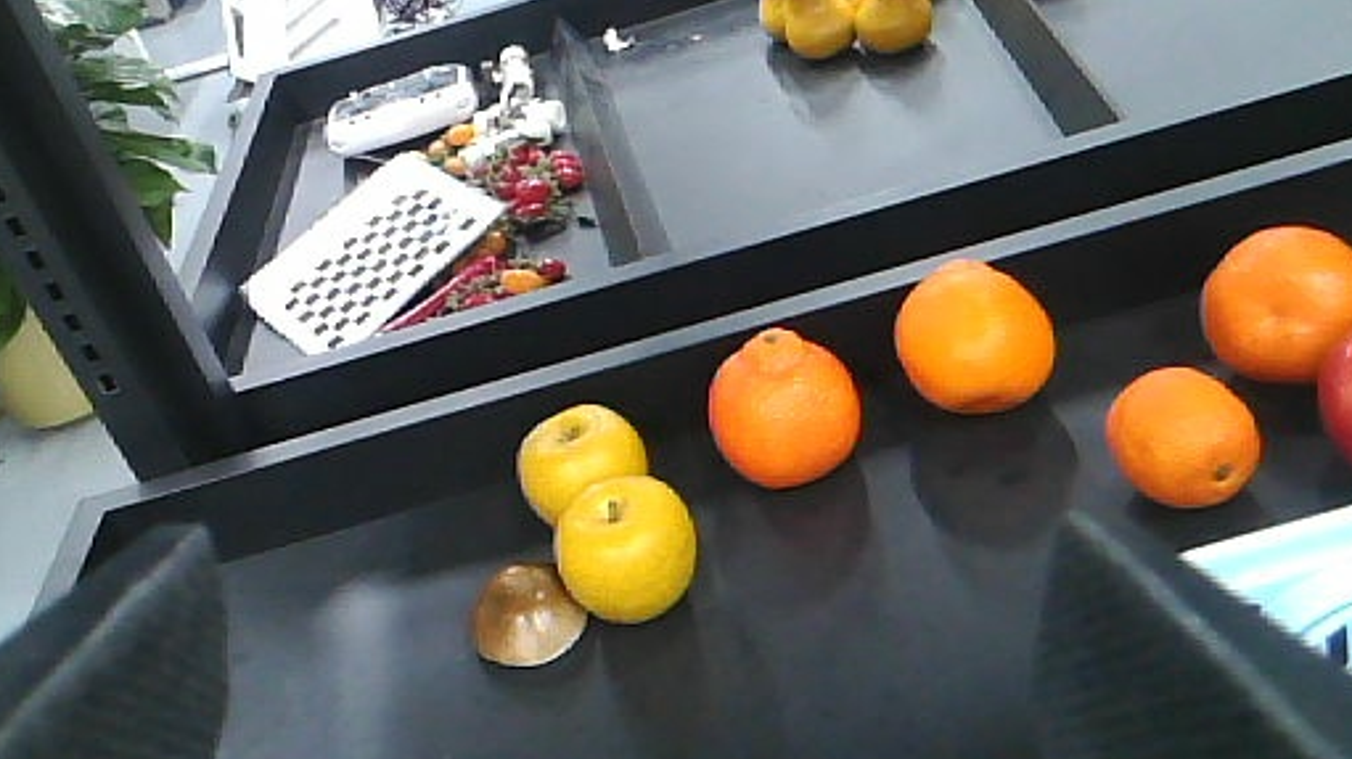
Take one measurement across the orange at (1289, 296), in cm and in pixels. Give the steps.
Physical size ≈ 9.3 cm
Endpoints: (1225, 363), (1342, 241)
Size in the image = √((1342 - 1225)² + (363 - 241)²) = 169 px
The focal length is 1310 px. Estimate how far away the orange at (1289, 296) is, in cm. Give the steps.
Depth = focal length · physical size / size in the image = 1310 · 9.3 / 169 = 72.1 cm
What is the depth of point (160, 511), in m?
0.873
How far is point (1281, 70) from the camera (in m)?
1.083
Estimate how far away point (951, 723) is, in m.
0.643
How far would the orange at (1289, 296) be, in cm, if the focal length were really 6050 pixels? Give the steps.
Depth = focal length · physical size / size in the image = 6050 · 9.3 / 169 = 332.9 cm
